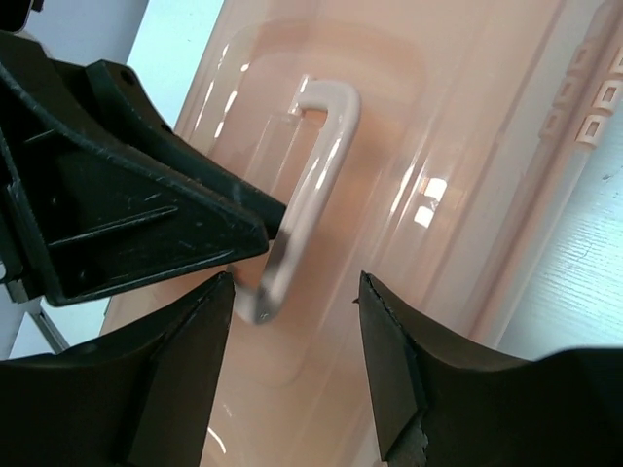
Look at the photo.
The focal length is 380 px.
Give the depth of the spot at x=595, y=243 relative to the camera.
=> 285 millimeters.
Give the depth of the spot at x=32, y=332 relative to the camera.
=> 751 millimeters.
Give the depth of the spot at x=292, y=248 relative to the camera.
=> 168 millimeters.
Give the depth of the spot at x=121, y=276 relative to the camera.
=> 152 millimeters.
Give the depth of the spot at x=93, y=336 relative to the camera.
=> 638 millimeters.
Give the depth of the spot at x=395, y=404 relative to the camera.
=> 88 millimeters.
